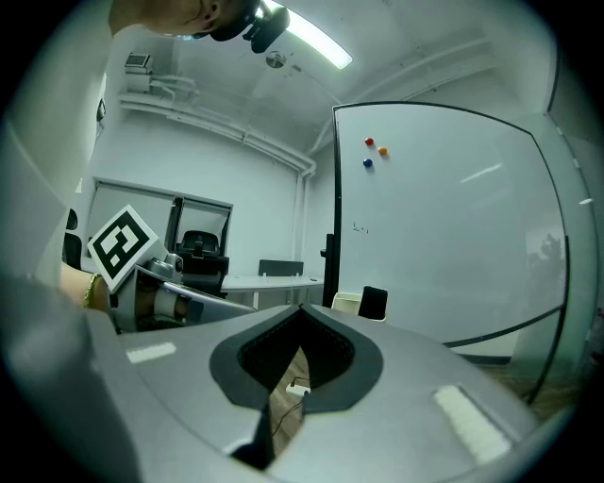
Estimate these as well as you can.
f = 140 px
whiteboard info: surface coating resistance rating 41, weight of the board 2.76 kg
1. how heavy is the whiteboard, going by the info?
the whiteboard weighs 2.76 kg.
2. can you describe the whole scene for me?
it's a wide fisheye view of a bright office with white walls, exposed pipes and a ceiling light. a big whiteboard with a few colored magnets stands on the right, and there's a desk and a dark office chair further back. a gripper with dark fingers fills the bottom, and part of a person shows along the left and top.
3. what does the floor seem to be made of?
it looks like wood or a wood-look material.
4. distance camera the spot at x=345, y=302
Estimated at 0.32 m.
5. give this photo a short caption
gripper's view of an office with a whiteboard
